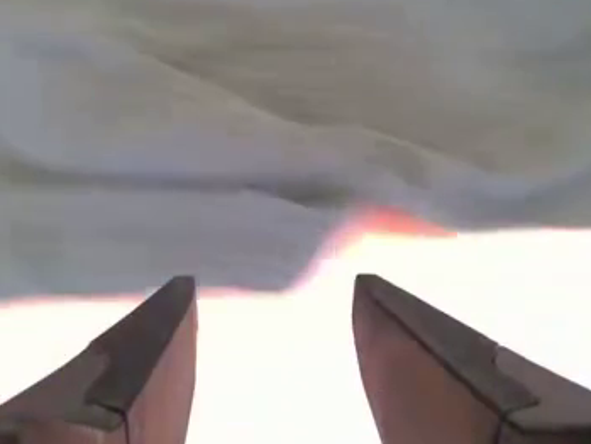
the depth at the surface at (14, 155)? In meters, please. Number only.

0.177

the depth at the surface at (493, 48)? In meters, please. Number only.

0.219

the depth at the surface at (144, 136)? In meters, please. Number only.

0.182

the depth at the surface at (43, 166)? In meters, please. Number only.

0.177

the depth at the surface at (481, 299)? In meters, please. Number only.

0.204

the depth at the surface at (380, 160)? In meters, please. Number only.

0.196

